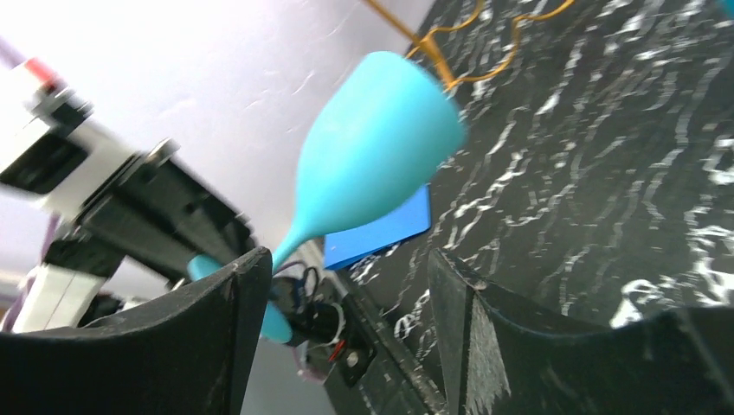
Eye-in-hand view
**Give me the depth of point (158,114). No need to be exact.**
64 centimeters.

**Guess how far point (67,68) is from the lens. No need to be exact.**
56 centimeters.

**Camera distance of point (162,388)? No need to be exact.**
7 centimeters.

